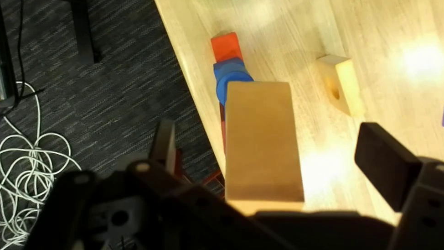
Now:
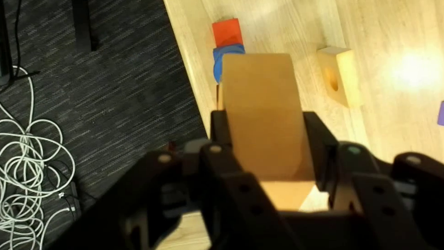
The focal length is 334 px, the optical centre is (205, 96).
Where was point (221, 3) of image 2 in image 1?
[219, 18]
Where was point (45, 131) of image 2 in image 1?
[53, 144]
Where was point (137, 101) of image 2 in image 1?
[142, 110]
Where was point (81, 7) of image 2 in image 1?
[82, 20]
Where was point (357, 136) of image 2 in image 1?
hidden
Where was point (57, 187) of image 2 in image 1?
hidden
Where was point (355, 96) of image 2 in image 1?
[357, 104]
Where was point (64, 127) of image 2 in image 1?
[72, 139]
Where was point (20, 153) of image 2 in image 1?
[29, 167]
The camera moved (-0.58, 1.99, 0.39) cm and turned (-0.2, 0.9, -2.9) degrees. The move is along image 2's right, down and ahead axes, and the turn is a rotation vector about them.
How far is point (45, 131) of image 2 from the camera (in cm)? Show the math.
Same point in image 1: (53, 144)
Lens distortion: small
Without the rotation = (53, 144) rotated by (0.2, -0.9, 2.9) degrees = (44, 135)
Parallax in y = 135 - 131 = 4 px, too small to triangulate
Depth: about 151.4 cm
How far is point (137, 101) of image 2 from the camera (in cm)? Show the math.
Same point in image 1: (142, 110)
Lens distortion: small
Without the rotation = (142, 110) rotated by (0.2, -0.9, 2.9) degrees = (136, 106)
Parallax in y = 106 - 101 = 5 px, too small to triangulate
Depth: about 149.7 cm
